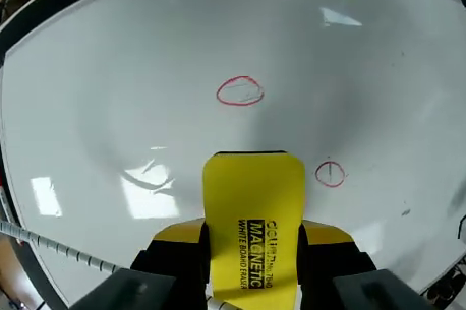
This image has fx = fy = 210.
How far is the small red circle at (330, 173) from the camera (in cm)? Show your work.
Real size ≈ 2.5 cm
Edges: (323, 184), (338, 163)
Size in the image = √((338 - 323)² + (184 - 163)²) = 26 px
Depth = focal length · real size / size in the image = 210 · 2.5 / 26 = 20.2 cm
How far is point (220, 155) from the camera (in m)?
0.094
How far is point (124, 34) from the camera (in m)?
0.170
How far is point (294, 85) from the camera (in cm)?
18.9
